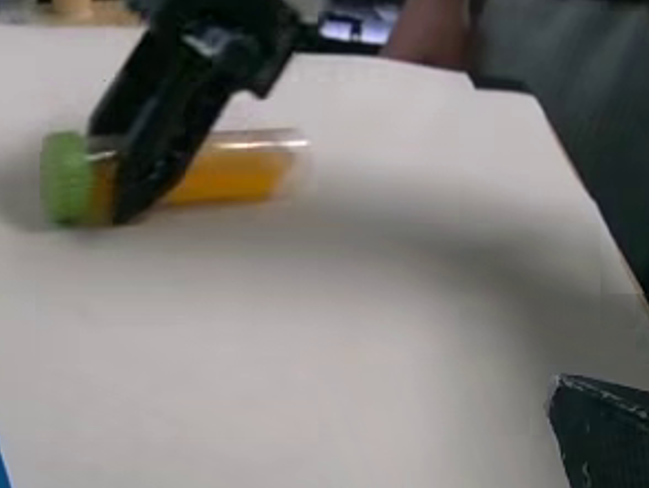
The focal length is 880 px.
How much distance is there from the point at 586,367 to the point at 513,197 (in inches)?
5.53

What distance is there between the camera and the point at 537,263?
1.218 feet

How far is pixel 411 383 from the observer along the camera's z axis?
0.28m

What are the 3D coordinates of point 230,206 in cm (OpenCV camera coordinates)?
(-4.1, -1.6, 37.2)

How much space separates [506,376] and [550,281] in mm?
78

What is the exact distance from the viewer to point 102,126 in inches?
14.07

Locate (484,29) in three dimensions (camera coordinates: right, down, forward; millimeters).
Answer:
(148, -203, 891)

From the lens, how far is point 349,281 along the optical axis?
332 mm

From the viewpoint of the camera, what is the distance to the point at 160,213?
359mm

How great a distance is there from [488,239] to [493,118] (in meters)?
0.20

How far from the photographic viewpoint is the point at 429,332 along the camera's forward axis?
1.016 ft

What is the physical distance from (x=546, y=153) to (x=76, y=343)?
0.31 metres

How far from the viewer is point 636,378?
30.4 centimetres

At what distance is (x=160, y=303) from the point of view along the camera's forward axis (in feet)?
0.98

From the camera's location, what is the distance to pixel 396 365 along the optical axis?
0.943ft

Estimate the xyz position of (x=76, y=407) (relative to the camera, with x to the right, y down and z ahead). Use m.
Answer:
(-0.072, 0.047, 0.242)

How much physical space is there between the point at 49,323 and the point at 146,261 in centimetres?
5.4

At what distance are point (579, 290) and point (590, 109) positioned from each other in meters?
0.49
